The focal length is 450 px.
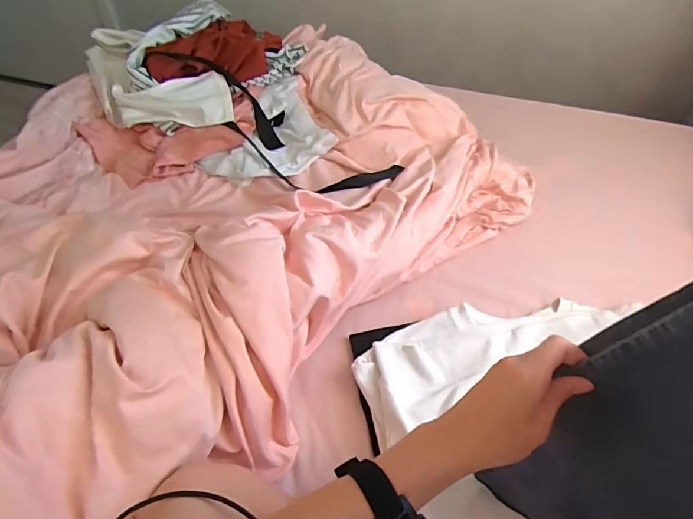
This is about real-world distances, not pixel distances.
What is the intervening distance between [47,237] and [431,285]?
61.3cm

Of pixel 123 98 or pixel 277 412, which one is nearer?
pixel 277 412

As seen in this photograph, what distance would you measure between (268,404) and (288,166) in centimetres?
53.1

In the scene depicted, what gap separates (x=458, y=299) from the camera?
78.8 cm

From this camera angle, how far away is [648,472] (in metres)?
0.340

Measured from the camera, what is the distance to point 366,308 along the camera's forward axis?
751 mm

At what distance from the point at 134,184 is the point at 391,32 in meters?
1.056

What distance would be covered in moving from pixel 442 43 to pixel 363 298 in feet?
3.792

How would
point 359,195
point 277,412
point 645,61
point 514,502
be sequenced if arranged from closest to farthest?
point 514,502, point 277,412, point 359,195, point 645,61

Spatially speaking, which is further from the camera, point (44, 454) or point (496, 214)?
point (496, 214)

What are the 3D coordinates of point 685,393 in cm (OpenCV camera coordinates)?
(22.5, 8.9, 29.6)

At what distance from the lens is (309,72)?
106.8 centimetres

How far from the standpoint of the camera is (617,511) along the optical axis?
1.248 feet

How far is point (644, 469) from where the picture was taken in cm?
34.2

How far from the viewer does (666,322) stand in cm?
28.6

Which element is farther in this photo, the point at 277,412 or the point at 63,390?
the point at 277,412

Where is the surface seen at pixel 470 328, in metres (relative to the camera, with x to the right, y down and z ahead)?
(0.191, 0.106, 0.684)

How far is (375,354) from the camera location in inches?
25.90

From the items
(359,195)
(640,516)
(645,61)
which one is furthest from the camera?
(645,61)

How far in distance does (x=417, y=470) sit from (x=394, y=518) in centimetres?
3.7

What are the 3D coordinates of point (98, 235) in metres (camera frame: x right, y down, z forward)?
(-0.341, -0.033, 0.615)

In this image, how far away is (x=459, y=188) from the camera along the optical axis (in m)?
0.842

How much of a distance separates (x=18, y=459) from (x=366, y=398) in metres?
0.393
